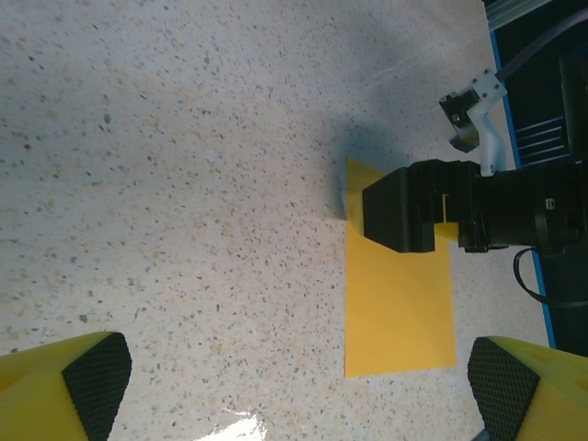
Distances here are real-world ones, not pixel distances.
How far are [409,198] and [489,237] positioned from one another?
6.5cm

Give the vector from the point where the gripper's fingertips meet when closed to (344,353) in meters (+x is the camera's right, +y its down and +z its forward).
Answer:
(0.040, 0.072, 0.192)

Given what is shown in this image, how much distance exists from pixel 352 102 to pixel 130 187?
235 millimetres

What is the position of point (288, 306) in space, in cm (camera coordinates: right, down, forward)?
(-0.4, 6.2, 25.5)

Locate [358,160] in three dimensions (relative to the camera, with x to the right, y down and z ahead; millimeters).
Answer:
(62, -57, 342)

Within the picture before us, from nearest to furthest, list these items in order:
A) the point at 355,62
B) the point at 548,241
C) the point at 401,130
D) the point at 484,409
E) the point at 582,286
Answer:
the point at 484,409
the point at 548,241
the point at 355,62
the point at 401,130
the point at 582,286

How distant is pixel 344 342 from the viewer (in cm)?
28.7

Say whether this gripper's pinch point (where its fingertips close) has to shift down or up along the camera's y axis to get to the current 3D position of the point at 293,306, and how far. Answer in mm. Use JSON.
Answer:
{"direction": "down", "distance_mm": 28}

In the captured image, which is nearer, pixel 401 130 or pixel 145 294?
pixel 145 294

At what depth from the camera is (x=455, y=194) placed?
248 millimetres

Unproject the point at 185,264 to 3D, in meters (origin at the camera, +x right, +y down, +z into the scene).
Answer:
(-0.064, 0.026, 0.210)

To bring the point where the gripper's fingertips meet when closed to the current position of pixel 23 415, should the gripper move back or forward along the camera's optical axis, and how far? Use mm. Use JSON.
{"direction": "back", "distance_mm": 33}

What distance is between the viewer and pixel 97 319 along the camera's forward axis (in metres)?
0.175

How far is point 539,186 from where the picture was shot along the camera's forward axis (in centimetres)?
23.0

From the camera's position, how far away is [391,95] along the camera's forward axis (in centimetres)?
40.5

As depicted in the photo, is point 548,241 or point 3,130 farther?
point 548,241

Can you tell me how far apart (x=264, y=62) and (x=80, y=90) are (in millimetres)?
141

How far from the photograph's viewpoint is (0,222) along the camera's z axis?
0.157 meters

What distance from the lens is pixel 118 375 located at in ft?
0.291

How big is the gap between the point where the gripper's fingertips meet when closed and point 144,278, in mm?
130

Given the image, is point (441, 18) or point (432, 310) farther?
point (441, 18)

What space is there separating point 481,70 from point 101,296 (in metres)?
0.704

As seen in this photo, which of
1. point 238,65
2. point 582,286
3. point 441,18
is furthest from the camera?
point 582,286

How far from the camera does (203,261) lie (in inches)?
8.58

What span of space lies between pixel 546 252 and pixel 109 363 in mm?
268

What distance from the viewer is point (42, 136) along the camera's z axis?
173 millimetres

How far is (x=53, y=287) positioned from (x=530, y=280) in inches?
28.92
